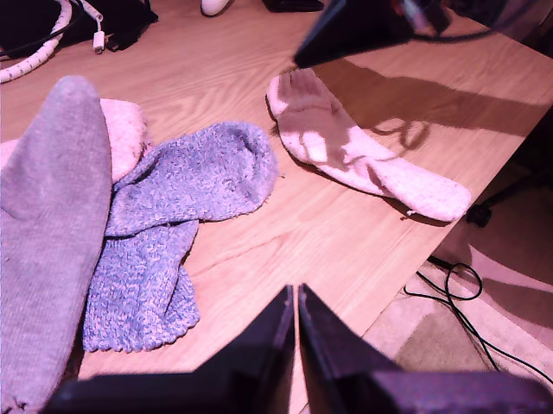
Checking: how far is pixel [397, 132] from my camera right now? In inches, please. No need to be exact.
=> 17
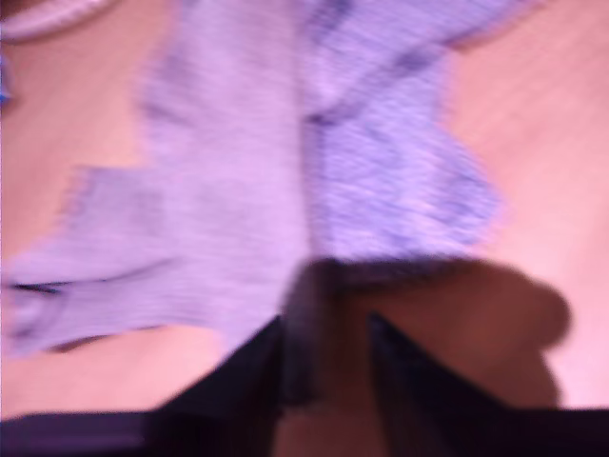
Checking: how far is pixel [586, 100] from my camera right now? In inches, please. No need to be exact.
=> 7
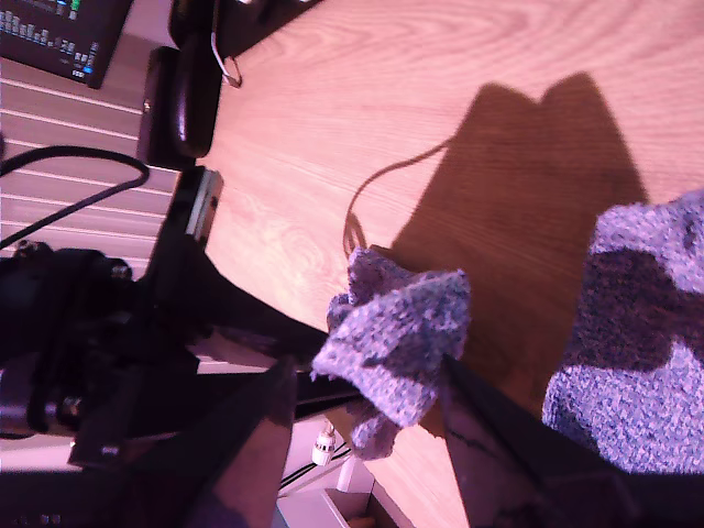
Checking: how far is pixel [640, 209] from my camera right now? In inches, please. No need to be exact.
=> 7
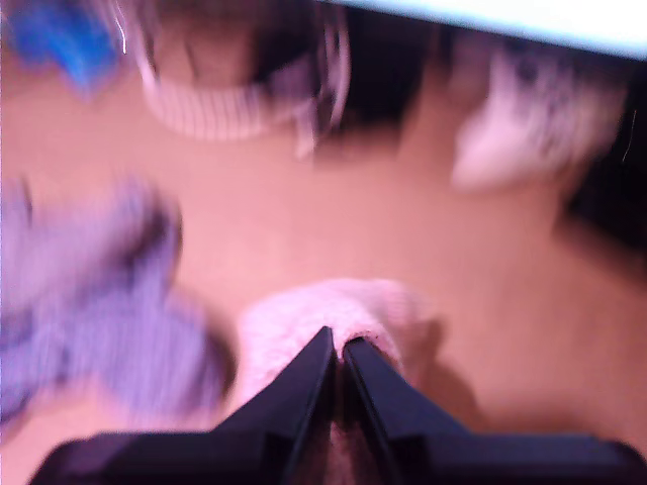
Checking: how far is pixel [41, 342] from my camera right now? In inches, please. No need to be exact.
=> 13
